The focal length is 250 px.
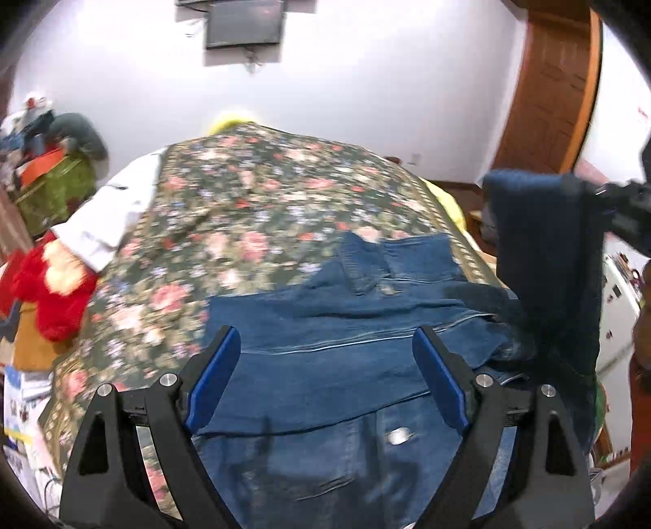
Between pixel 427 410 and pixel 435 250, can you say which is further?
pixel 435 250

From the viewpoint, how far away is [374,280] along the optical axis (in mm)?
349

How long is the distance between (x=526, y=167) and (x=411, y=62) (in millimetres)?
1250

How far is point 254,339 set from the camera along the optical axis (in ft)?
0.976

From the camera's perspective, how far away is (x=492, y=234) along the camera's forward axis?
138.1 centimetres

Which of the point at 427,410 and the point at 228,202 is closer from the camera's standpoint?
the point at 427,410

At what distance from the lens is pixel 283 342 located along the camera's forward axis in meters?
0.298

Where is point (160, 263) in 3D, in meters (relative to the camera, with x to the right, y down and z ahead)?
(-0.285, 0.001, 0.364)

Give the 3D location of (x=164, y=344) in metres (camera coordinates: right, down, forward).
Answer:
(-0.219, 0.111, 0.276)

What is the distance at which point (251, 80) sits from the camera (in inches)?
42.01

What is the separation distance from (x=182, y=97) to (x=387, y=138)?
4.452 ft

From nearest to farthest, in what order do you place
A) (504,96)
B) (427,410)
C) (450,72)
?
(427,410), (450,72), (504,96)

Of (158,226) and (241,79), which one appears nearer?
(158,226)

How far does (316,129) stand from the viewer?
4.609 feet

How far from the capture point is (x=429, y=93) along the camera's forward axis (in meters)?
1.352

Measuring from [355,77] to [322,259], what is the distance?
137.7cm

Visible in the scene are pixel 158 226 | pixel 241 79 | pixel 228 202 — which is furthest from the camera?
pixel 241 79

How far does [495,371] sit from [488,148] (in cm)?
237.7

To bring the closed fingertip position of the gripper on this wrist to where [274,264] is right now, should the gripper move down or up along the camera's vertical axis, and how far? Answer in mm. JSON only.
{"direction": "up", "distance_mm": 32}

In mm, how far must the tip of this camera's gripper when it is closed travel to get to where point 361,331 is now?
185

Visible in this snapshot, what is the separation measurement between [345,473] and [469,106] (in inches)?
88.29

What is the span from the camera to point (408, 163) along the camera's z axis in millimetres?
1774

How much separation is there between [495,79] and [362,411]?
2406 mm

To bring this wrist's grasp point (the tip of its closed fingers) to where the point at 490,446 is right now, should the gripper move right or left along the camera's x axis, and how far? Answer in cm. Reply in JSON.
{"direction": "right", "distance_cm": 4.3}

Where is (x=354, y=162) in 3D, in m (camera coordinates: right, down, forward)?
(0.080, -0.281, 0.665)

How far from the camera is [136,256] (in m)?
0.339

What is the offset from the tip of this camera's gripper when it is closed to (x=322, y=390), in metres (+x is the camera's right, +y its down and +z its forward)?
(-0.005, 0.108, 0.122)
